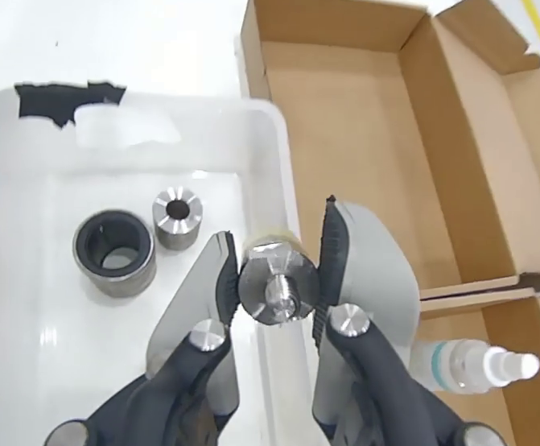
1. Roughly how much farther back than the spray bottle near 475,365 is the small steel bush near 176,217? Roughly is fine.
7cm
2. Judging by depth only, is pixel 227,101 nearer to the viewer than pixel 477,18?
yes
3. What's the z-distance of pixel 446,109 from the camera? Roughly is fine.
41cm
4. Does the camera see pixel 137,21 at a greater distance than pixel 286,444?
yes
